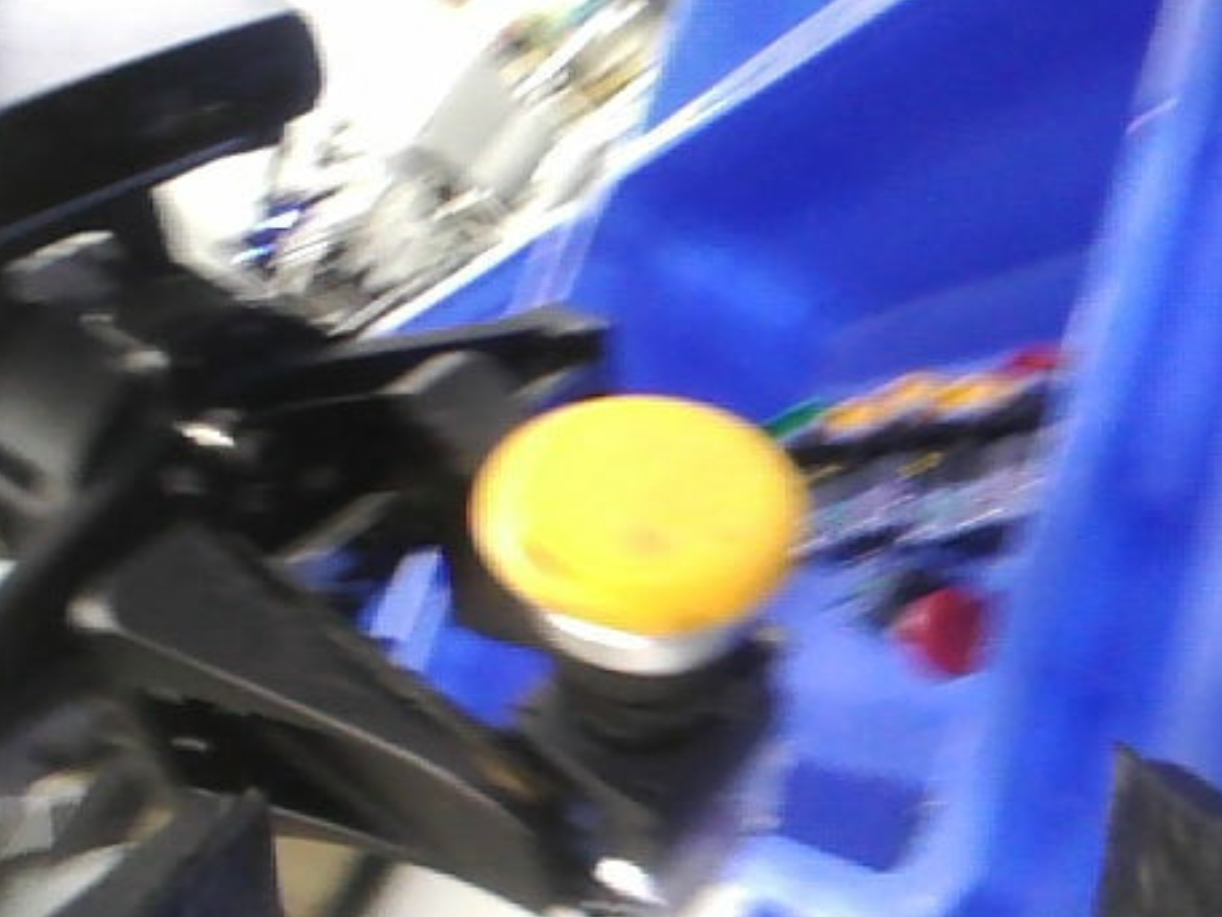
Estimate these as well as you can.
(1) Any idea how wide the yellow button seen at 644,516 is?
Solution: approximately 40 millimeters
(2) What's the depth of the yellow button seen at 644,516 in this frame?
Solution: approximately 159 millimeters
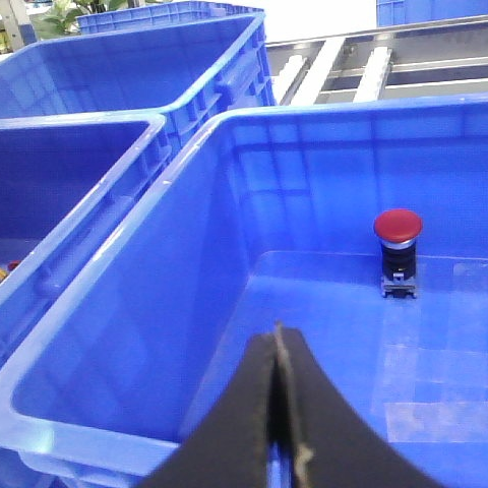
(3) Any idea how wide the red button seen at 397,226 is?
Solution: approximately 38 millimeters
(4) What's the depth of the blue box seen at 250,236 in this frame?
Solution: approximately 513 millimeters
